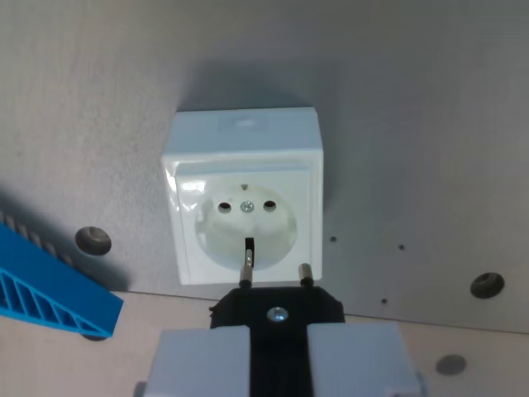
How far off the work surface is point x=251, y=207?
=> 0.035 m
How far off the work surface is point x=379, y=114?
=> 0.000 m
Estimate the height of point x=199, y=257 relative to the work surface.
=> 0.051 m
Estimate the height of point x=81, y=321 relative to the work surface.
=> 0.031 m
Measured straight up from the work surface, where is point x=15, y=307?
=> 0.033 m
